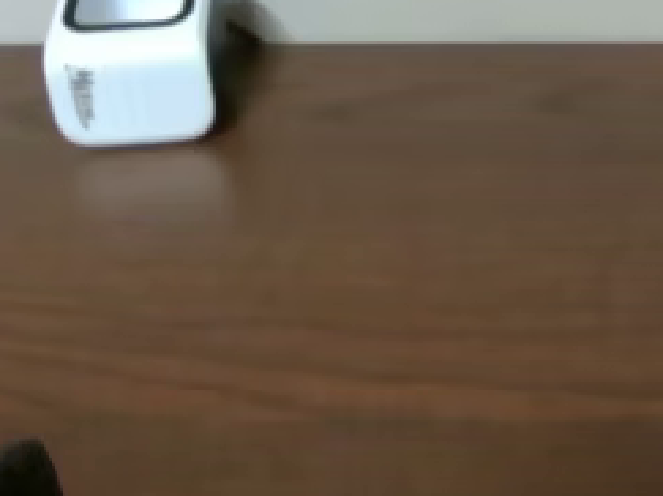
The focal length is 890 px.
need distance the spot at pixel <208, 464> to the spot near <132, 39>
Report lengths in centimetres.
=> around 25.2 cm
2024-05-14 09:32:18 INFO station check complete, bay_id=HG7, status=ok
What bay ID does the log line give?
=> HG7
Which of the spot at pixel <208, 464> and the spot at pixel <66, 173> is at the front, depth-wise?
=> the spot at pixel <208, 464>
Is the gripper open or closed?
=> It can't be told, because only a small dark tip shows at the bottom left corner.
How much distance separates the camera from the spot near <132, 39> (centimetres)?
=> around 48.6 cm
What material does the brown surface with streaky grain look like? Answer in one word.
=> Wood
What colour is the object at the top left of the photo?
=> White
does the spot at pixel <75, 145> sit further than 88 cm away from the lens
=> no
